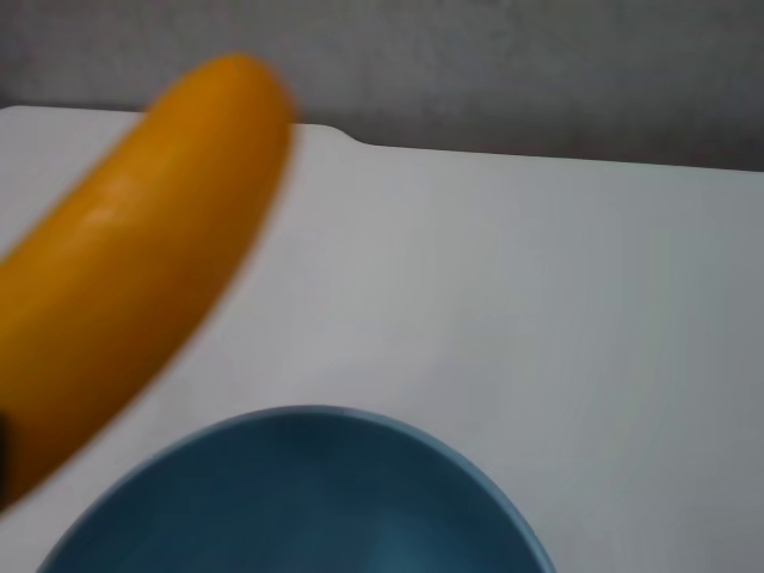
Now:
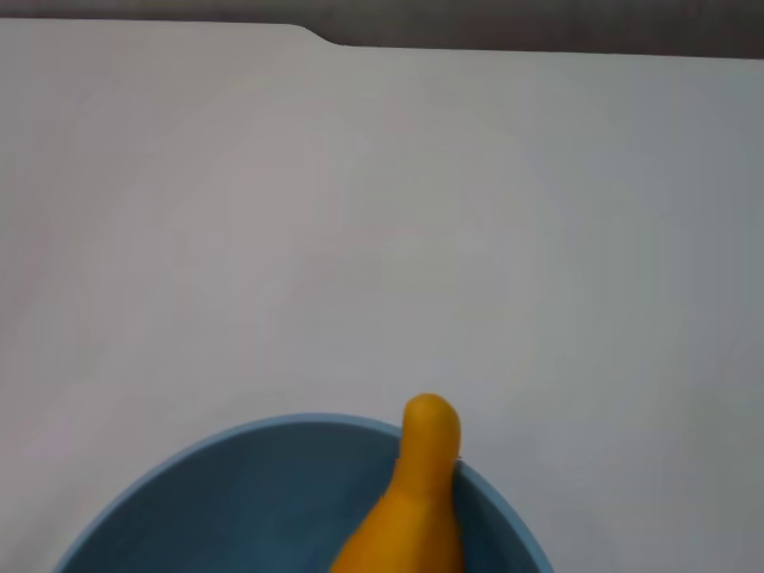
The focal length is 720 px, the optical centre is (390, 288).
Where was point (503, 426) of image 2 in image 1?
[493, 474]
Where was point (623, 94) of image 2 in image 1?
[609, 196]
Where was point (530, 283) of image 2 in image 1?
[522, 352]
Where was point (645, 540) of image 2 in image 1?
out of view
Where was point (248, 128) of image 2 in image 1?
[277, 211]
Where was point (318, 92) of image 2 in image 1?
[340, 183]
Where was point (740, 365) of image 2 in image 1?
[704, 429]
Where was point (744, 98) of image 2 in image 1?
[714, 203]
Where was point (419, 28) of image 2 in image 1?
[432, 133]
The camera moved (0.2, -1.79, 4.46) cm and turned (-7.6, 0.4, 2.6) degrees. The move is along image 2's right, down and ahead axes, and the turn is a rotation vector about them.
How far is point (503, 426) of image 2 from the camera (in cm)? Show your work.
In image 1: (493, 474)
Lens distortion: small
Corrected for the turn = (493, 474) rotated by (7.6, -0.4, -2.6) degrees = (491, 370)
Shift in y = 370 - 426 = -56 px
Pixels from centre = 370 - 288 = 82 px
Depth = (focal length * move down - pixels from centre * move ahead) / shift = (720 * (-1.79) - 82 * 4.46) / (-56) = (-1288.8 - 365.72) / (-56) = -1654.52 / (-56) = 29.5 cm
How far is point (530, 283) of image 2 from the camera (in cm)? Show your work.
In image 1: (522, 352)
Lens distortion: small
Corrected for the turn = (522, 352) rotated by (7.6, -0.4, -2.6) degrees = (517, 250)
Shift in y = 250 - 283 = -33 px
Pixels from centre = 250 - 288 = -38 px
Depth = (focal length * move down - pixels from centre * move ahead) / shift = (720 * (-1.79) - (-38) * 4.46) / (-33) = (-1288.8 - (-169.48)) / (-33) = -1119.32 / (-33) = 33.9 cm
